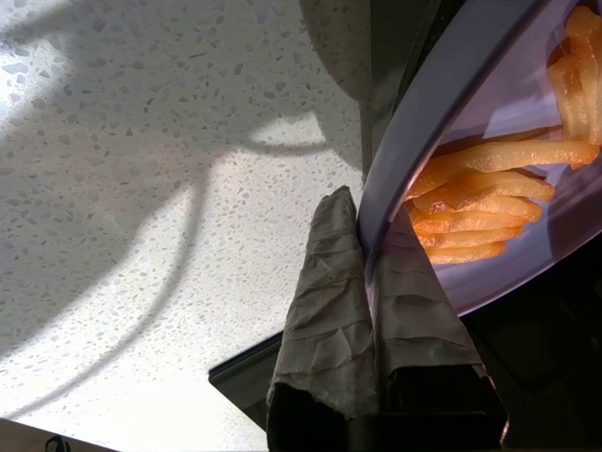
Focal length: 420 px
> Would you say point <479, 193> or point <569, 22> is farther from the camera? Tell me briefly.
Point <479, 193>, I'd say.
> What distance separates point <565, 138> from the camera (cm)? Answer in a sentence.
Point <565, 138> sits about 15.7 cm away.
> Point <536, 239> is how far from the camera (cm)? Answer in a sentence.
It's about 21.8 cm away.
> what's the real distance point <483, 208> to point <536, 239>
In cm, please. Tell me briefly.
Estimated: 7.8 cm.
